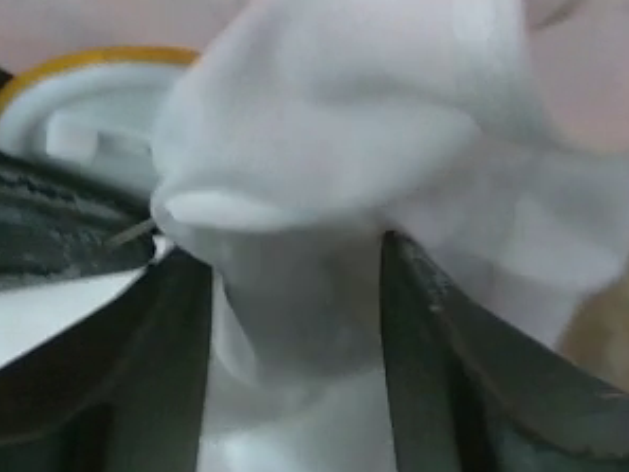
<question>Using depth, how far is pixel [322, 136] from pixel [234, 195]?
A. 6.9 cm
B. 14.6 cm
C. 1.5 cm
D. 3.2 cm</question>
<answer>C.</answer>
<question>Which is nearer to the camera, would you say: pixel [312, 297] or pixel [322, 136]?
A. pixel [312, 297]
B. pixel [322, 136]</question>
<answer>B.</answer>
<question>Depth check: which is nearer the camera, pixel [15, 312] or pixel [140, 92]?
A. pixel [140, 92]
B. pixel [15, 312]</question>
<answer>A.</answer>
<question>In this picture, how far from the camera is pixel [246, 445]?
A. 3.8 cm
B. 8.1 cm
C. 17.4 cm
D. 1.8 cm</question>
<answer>C.</answer>
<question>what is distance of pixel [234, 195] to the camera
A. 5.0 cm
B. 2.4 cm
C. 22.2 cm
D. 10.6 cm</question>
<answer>D.</answer>
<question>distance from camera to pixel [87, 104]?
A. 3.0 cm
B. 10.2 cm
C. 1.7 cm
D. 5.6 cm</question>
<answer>B.</answer>
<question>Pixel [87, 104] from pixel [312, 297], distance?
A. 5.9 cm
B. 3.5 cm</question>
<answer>A.</answer>
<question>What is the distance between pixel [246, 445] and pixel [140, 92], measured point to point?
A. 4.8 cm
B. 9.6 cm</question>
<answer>B.</answer>
